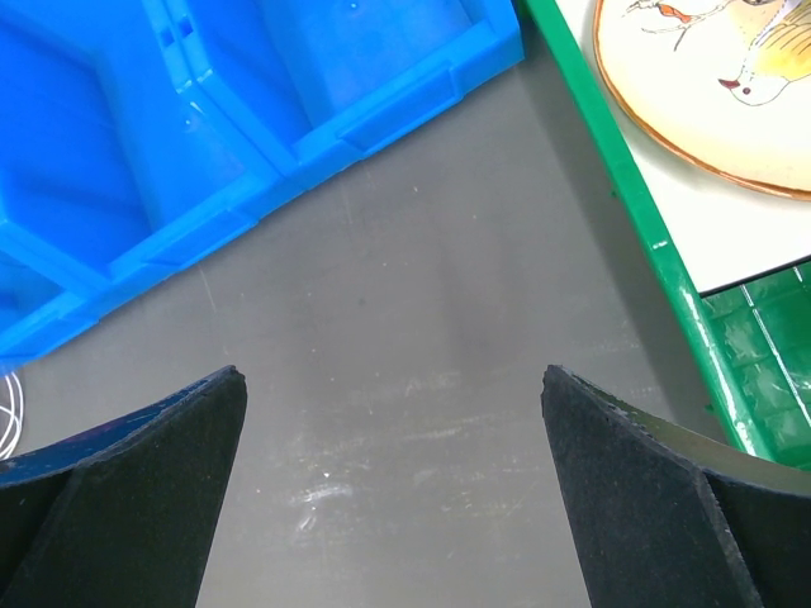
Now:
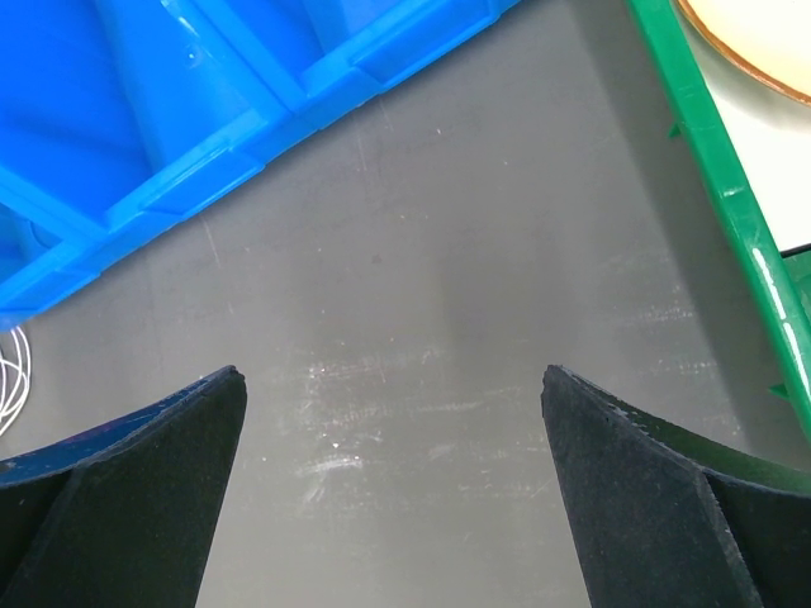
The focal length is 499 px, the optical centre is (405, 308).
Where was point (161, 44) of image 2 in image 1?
[159, 110]
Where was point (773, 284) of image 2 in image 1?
[698, 320]
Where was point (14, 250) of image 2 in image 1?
[13, 302]
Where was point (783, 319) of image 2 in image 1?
[708, 348]
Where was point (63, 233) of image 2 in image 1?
[68, 284]
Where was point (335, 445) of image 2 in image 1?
[326, 474]
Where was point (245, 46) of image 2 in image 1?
[247, 122]
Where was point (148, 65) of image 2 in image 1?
[147, 128]
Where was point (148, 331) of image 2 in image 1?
[145, 373]
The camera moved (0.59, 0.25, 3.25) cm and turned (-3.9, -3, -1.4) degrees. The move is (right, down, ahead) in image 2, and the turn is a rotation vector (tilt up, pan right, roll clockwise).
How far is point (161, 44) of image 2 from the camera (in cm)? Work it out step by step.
Same point in image 1: (159, 110)
Lens distortion: small
Corrected for the turn = (159, 110) rotated by (3.9, 3, 1.4) degrees = (189, 69)
Shift in x = 189 - 161 = 28 px
Pixels from centre = 189 - 405 = -216 px
Depth = (focal length * move right - pixels from centre * move ahead) / shift = (499 * 0.59 - (-216) * 3.25) / 28 = (294.41 - (-702)) / 28 = 996.41 / 28 = 35.6 cm
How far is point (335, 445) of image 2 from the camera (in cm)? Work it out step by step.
Same point in image 1: (326, 474)
Lens distortion: small
Corrected for the turn = (326, 474) rotated by (3.9, 3, 1.4) degrees = (350, 434)
Shift in x = 350 - 335 = 15 px
Pixels from centre = 350 - 405 = -55 px
Depth = (focal length * move right - pixels from centre * move ahead) / shift = (499 * 0.59 - (-55) * 3.25) / 15 = (294.41 - (-178.75)) / 15 = 473.16 / 15 = 31.5 cm
